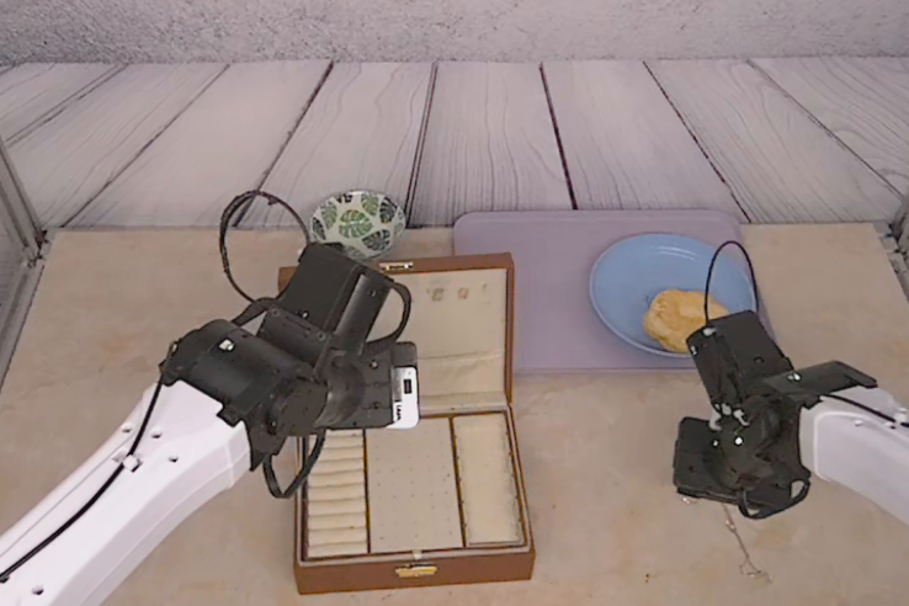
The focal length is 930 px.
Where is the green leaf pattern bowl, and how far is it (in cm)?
(366, 221), 121.7 cm
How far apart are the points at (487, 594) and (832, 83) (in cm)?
71.6
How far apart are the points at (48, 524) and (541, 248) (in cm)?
84.7
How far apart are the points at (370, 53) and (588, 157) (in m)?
0.31
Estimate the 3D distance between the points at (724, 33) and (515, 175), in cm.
30.3
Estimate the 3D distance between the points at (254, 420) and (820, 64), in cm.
85.8
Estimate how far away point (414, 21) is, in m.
1.04
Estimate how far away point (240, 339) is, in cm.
57.1
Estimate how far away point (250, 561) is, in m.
0.94
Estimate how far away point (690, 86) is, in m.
1.10
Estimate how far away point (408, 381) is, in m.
0.73
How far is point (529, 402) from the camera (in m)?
1.06
